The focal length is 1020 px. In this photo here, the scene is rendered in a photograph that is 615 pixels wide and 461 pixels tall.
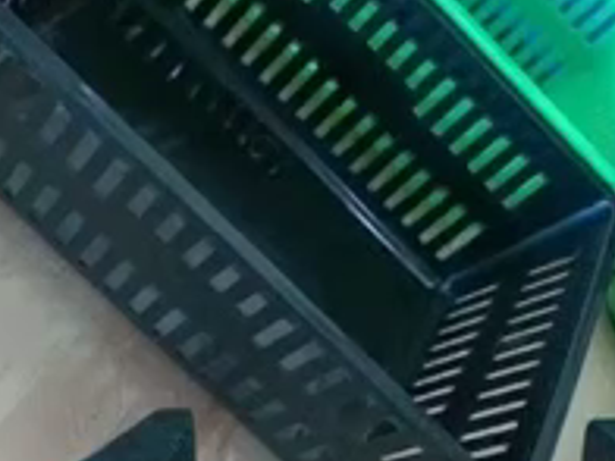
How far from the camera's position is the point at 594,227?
26.1cm

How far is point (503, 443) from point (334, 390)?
40 millimetres

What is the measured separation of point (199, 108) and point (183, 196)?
9.5 cm

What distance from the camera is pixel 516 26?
0.358 m

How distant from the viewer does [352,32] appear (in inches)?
10.82

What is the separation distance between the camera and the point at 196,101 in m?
0.278

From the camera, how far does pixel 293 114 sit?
0.959 feet

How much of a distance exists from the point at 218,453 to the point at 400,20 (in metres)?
0.121

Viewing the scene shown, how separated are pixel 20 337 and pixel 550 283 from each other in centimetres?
12.9

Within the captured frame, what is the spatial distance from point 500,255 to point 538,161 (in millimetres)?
31

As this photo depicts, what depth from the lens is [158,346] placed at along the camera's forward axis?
0.233m

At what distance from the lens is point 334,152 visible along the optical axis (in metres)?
0.293

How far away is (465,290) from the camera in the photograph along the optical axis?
0.290 meters

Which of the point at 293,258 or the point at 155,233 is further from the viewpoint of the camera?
the point at 293,258

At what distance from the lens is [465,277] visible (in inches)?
11.53

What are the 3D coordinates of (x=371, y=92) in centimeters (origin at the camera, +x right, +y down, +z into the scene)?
(1.8, -3.8, 28.1)

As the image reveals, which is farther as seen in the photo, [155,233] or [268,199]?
[268,199]

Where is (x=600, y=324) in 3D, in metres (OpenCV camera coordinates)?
(0.096, 0.031, 0.333)

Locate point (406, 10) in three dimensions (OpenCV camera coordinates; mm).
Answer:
(25, -56, 265)

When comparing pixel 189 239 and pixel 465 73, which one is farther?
pixel 465 73

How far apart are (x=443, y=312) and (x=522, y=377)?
0.196 ft
